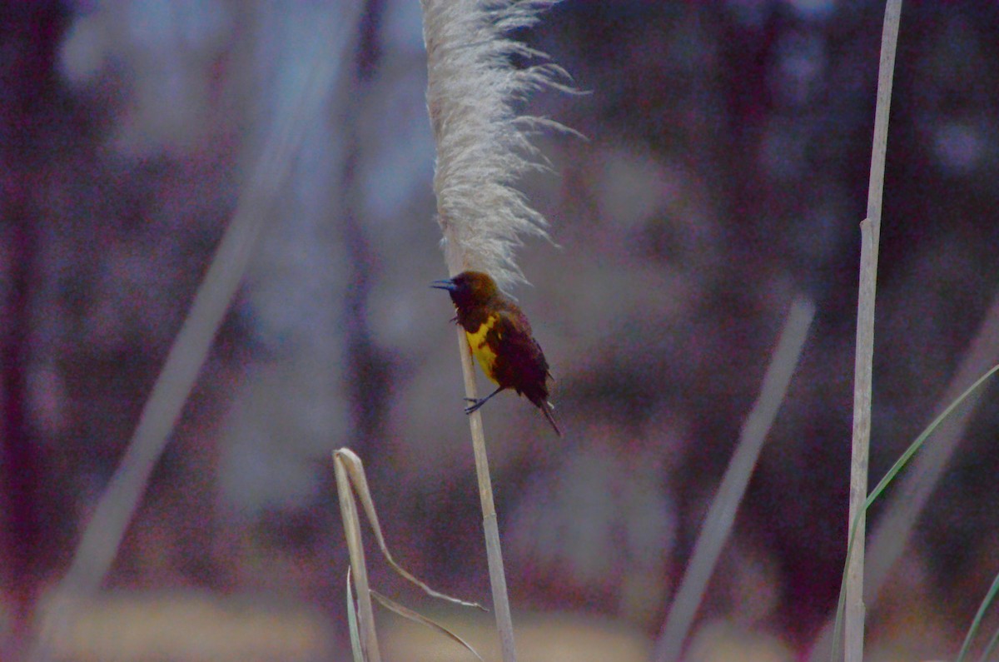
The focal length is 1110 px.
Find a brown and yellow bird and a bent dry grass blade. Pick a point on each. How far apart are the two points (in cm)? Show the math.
Brown and yellow bird: at (500, 339), depth ≈ 123.8 cm
Bent dry grass blade: at (366, 502), depth ≈ 101.5 cm
Offset across the image ≈ 19.2 cm
Depth offset = 123.8 - 101.5 = 22.3 cm
Distance = √(offset across the image² + depth offset²) = √(19.2² + 22.3²) = 29.4 cm
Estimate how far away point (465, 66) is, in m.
1.107
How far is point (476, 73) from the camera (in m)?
1.112
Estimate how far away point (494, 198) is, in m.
1.135
